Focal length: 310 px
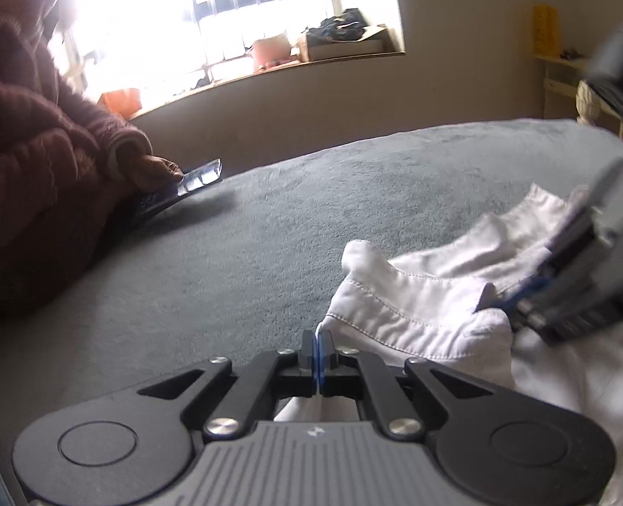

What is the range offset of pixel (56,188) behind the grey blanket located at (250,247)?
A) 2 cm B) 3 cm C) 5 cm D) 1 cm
C

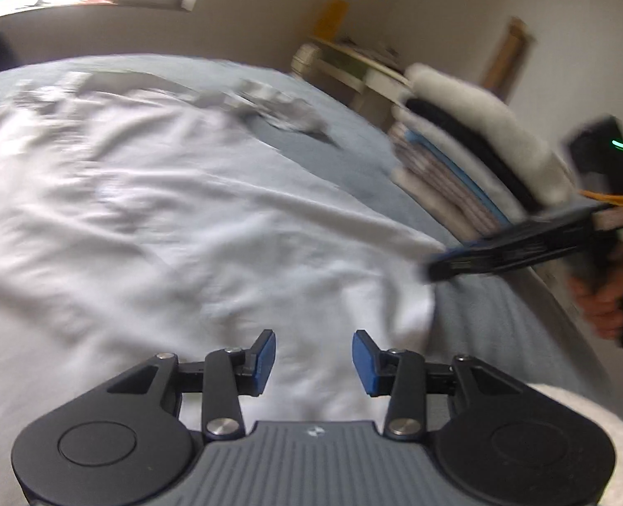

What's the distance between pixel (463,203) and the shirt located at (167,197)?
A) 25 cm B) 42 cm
B

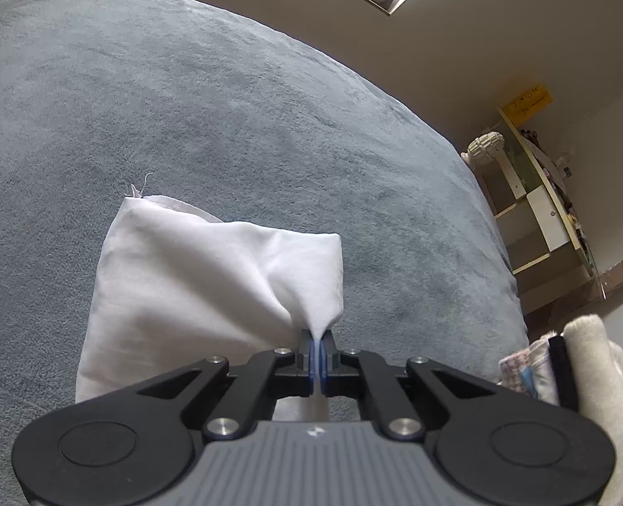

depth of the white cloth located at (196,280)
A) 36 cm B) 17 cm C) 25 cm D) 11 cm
B

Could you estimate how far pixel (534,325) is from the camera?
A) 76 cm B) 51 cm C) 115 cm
C

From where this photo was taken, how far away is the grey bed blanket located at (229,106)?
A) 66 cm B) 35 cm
B

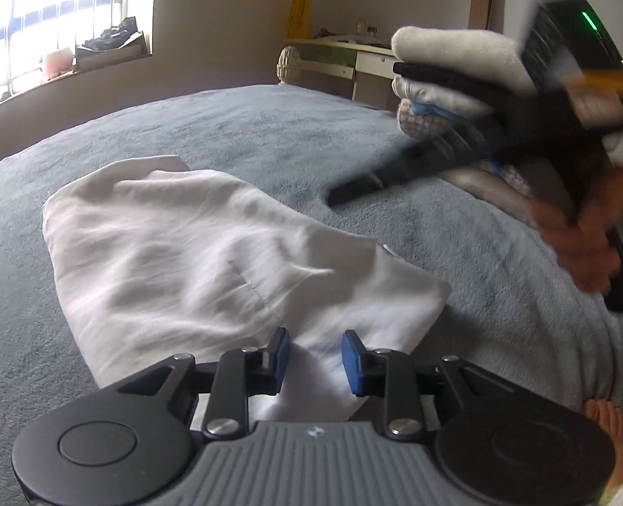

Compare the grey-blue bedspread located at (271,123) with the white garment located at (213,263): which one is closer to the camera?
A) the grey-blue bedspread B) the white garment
B

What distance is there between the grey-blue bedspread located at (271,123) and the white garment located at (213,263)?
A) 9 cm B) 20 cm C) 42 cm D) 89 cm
C

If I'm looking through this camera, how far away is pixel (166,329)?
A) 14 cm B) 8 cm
A

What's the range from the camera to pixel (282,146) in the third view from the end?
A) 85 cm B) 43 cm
B

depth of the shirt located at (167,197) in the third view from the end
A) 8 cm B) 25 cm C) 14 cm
B

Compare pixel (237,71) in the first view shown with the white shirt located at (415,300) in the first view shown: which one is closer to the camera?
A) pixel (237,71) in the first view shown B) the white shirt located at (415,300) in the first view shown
B

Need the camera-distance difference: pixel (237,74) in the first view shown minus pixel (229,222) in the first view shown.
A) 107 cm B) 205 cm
A

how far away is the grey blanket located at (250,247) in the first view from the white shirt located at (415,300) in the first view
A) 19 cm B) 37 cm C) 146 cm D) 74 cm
A

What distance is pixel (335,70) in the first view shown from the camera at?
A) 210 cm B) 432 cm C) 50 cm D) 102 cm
D

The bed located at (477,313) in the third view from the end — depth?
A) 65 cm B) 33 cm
B

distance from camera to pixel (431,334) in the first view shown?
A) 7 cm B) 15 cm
B

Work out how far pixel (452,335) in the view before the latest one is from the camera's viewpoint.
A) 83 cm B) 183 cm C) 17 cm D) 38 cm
D

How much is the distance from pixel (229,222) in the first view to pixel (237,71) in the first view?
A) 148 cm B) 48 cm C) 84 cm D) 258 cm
A

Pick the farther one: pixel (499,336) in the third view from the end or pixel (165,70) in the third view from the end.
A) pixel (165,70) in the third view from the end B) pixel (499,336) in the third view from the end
A

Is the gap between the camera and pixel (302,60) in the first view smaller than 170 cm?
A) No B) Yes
B

